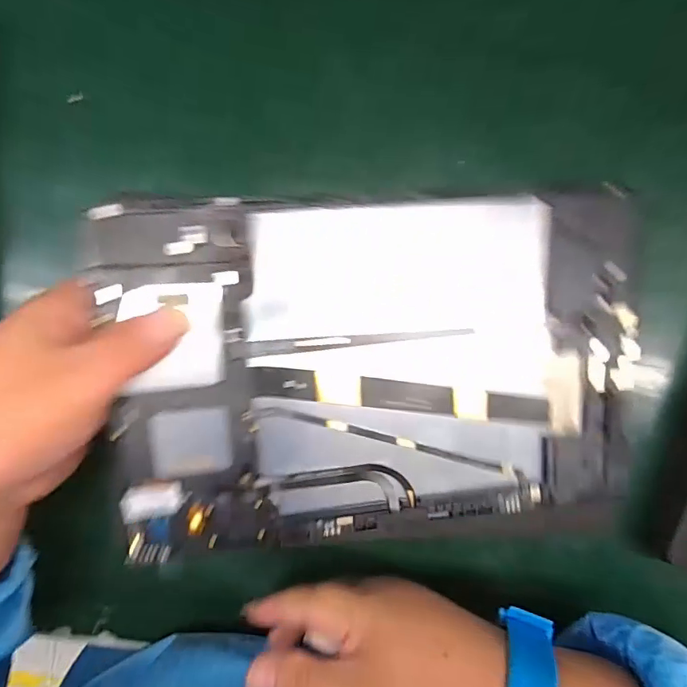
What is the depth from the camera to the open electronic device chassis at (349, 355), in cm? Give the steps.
Opposite edges: (78, 271), (633, 257)
Actual size parallel to the image plane ~ 24.9 cm
Size in the image = sqrt((633 - 78)**2 + (271 - 257)**2) = 555 px
Focal length ~ 480 px
Distance = focal length * actual size / size in the image = 480 * 24.9 / 555 = 21.5 cm
